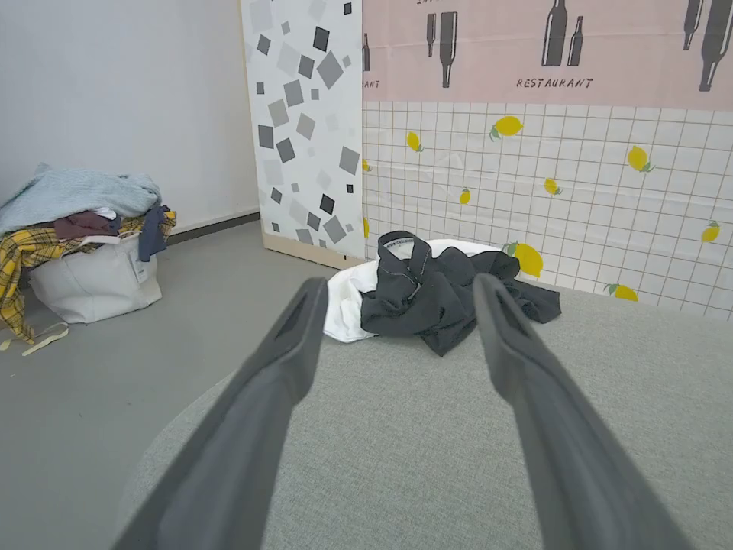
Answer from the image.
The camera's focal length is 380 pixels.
* **nearer the camera, the spot at [411, 528] or the spot at [492, 127]:** The spot at [411, 528]
* **estimated 3D distance, the spot at [460, 334] to the spot at [402, 336]:** 7 cm
* **depth at the spot at [477, 225]:** 110 cm
* **measured depth of the spot at [460, 334]:** 41 cm
